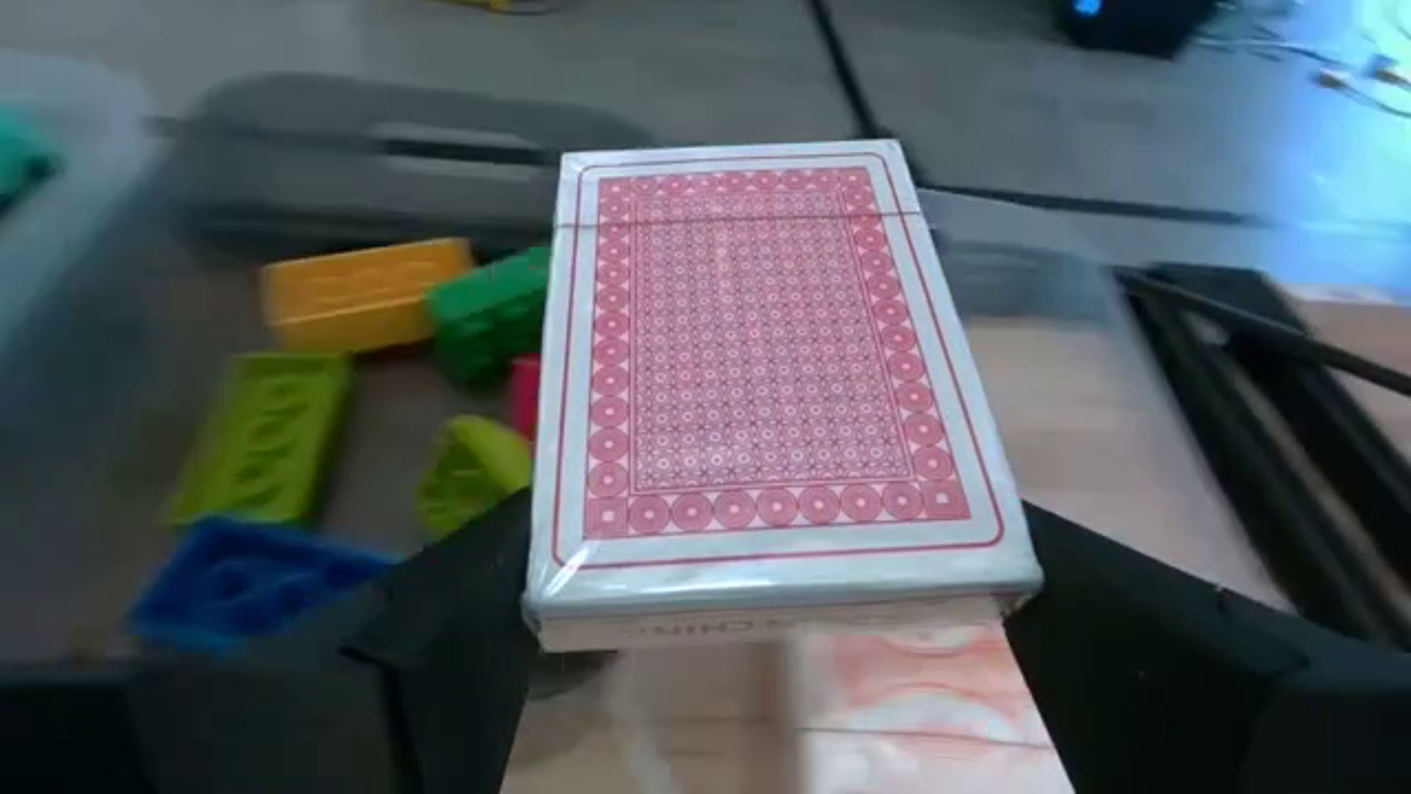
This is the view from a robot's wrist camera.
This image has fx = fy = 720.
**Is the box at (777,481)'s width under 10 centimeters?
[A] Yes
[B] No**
[A] Yes

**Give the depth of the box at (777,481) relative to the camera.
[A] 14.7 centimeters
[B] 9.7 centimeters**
[B] 9.7 centimeters

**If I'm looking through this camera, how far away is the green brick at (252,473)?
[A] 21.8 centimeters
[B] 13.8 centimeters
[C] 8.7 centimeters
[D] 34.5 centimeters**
[A] 21.8 centimeters

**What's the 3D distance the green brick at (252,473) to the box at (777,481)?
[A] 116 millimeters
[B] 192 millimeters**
[B] 192 millimeters

